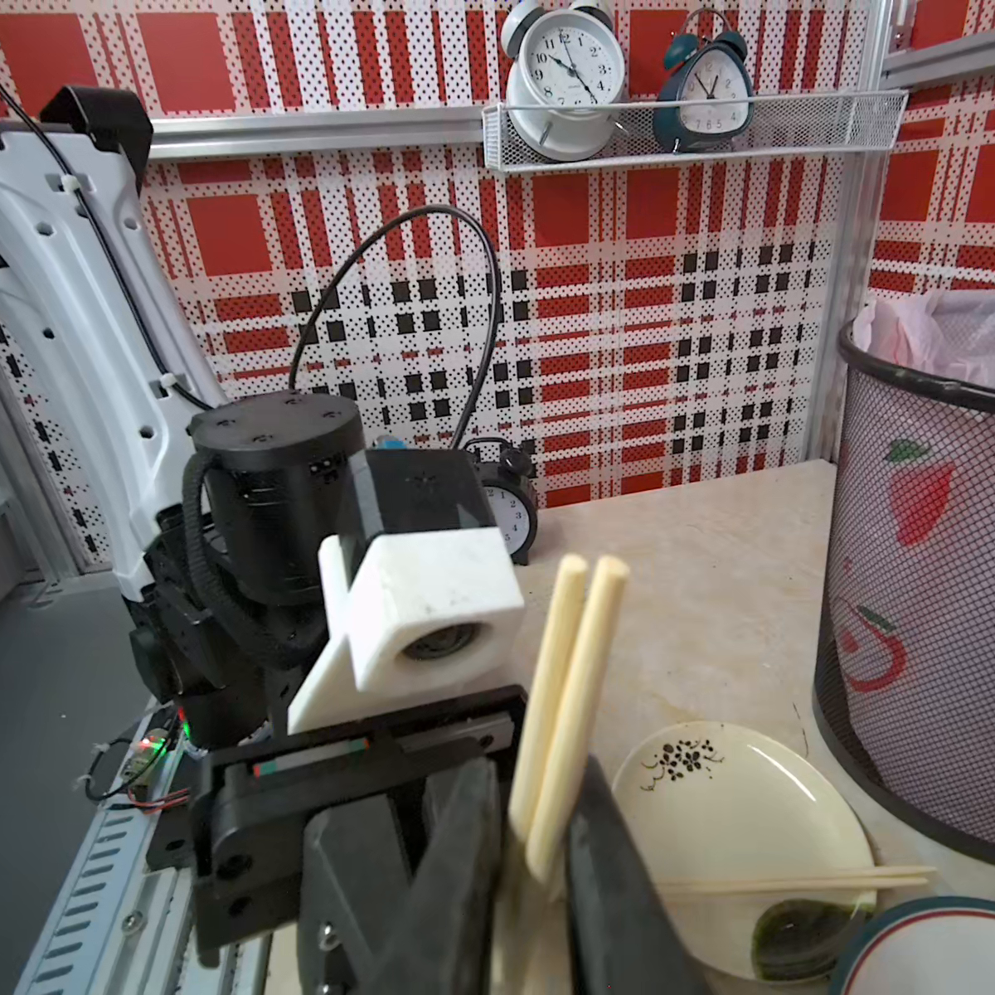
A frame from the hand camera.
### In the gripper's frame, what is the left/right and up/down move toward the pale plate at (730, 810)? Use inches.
5.3 to the right and 10.0 down

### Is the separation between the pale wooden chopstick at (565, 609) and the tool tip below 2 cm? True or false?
false

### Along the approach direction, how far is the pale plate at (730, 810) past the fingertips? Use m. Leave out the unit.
0.181

